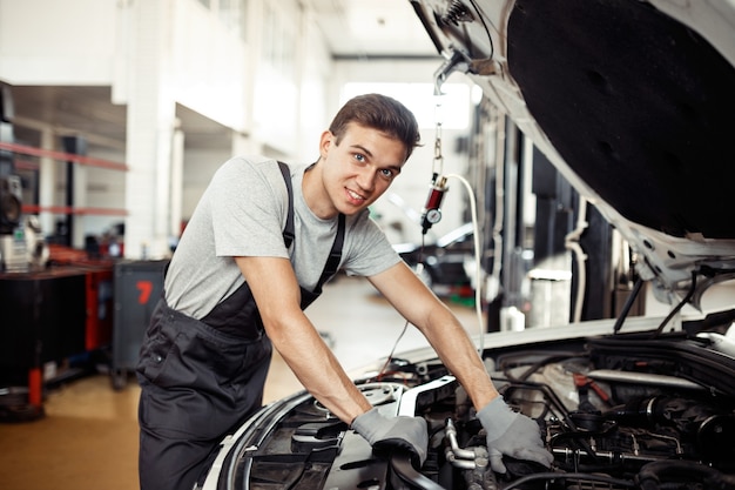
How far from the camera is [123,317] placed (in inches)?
159

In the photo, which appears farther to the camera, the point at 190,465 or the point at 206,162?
the point at 206,162

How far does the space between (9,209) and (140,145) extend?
75.1 inches

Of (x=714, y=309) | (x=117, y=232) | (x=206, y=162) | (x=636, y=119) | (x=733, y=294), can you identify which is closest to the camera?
(x=636, y=119)

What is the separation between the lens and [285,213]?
57.4 inches

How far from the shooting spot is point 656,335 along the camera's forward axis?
1642mm

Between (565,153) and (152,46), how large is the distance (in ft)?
17.1

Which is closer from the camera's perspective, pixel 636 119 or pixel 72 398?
pixel 636 119

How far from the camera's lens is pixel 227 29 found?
7559 mm

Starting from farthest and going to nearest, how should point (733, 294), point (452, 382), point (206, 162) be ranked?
point (206, 162)
point (733, 294)
point (452, 382)

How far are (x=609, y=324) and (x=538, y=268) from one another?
6.55 feet

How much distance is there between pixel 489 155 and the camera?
7148mm

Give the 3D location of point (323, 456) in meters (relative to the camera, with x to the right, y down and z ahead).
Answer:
(-0.08, 0.40, 1.13)

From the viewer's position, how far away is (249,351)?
1.63 meters

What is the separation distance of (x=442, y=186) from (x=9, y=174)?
3.46m

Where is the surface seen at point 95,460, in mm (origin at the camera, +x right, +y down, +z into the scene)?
(-1281, 1012, 2828)

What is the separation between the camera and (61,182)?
1320 centimetres

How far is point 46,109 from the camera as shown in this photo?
28.7 ft

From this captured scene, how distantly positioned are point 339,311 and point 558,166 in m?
5.95

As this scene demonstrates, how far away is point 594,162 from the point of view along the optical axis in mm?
1399

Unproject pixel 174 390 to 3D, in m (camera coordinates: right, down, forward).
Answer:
(-0.50, 0.37, 1.55)

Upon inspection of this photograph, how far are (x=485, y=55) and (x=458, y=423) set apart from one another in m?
0.83

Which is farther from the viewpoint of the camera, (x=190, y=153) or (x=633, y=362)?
(x=190, y=153)
